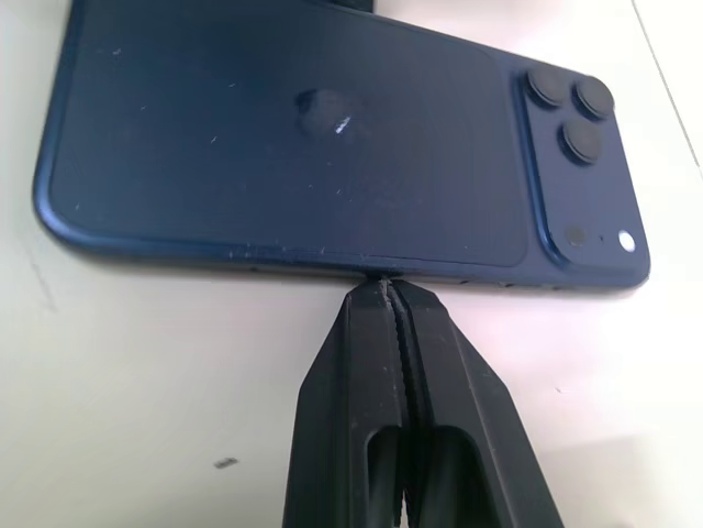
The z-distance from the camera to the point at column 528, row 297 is 115 mm.
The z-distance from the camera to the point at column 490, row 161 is 113 mm.
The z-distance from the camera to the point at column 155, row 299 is 90 mm.
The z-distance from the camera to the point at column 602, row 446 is 111 mm.
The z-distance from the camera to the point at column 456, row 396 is 60 mm.
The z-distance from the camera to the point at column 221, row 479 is 82 mm.
